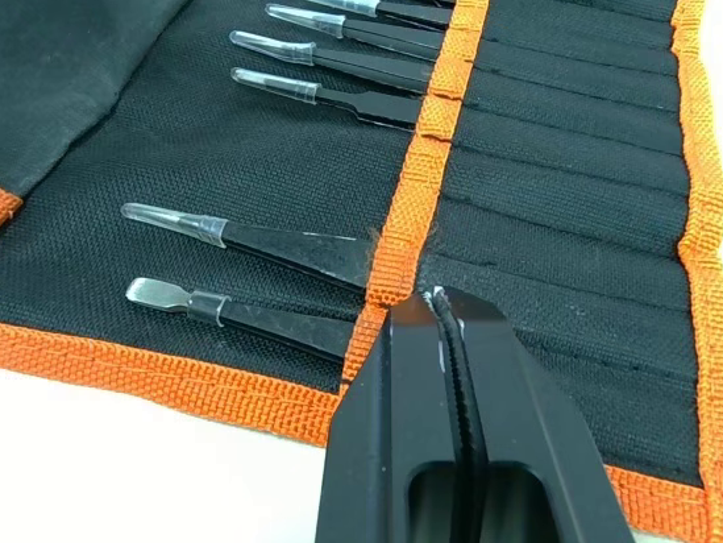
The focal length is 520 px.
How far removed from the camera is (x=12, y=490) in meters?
0.096

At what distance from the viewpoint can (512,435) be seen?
5.9 cm

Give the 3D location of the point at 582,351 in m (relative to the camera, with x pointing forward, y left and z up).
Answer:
(0.096, -0.042, -0.015)

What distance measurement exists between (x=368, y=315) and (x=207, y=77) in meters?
0.085

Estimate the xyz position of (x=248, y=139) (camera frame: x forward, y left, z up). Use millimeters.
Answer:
(129, 28, 33)

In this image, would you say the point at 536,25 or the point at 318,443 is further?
the point at 536,25

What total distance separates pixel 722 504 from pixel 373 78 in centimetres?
11.8

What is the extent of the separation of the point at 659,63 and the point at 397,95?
7.6 centimetres

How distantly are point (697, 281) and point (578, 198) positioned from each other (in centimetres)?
3.0

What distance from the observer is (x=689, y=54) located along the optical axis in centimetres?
13.9

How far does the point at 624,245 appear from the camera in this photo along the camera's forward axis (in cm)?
11.0

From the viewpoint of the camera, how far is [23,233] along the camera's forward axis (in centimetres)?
11.4

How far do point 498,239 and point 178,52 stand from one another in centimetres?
10.3

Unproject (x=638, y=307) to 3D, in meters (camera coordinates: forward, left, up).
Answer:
(0.102, -0.056, -0.007)

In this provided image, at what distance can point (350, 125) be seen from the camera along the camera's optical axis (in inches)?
5.09

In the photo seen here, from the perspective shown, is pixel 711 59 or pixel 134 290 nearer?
pixel 134 290

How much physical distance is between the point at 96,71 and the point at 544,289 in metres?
0.123

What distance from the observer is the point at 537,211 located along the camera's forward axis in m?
0.114

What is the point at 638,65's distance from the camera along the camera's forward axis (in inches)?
5.55

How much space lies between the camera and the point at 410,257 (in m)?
0.110

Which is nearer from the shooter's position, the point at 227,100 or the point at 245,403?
the point at 245,403
